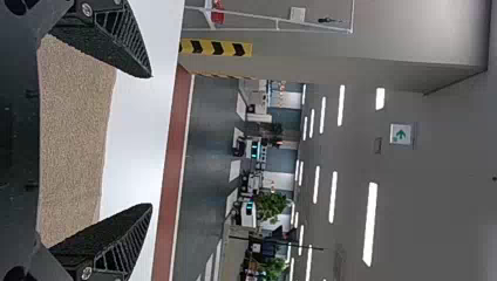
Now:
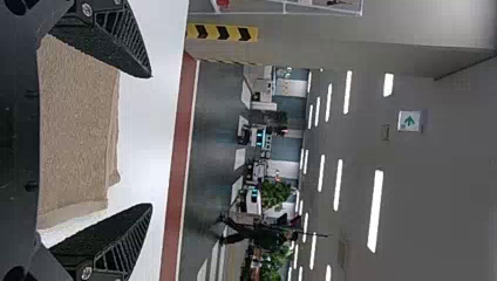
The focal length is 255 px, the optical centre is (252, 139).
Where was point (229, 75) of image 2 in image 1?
[224, 88]
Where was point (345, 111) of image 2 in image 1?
[339, 123]
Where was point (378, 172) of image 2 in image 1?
[372, 185]
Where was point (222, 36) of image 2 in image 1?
[216, 52]
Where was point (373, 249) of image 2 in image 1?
[368, 263]
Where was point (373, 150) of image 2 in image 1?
[367, 162]
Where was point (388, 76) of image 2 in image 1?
[380, 90]
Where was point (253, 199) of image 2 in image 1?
[248, 211]
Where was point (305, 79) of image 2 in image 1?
[300, 91]
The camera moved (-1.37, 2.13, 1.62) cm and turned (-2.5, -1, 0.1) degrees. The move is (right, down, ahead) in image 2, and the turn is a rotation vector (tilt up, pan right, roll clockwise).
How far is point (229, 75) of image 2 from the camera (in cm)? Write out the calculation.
Same point in image 1: (224, 88)
Lens distortion: small
Corrected for the turn = (224, 88) rotated by (2.5, 1, -0.1) degrees = (228, 76)
Shift in x = 228 - 229 = -1 px, too small to triangulate
Depth ~ 504.5 cm
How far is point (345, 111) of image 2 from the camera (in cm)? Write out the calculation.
Same point in image 1: (339, 123)
Lens distortion: small
Corrected for the turn = (339, 123) rotated by (2.5, 1, -0.1) degrees = (344, 112)
Shift in x = 344 - 345 = -1 px, too small to triangulate
Depth ~ 649.9 cm
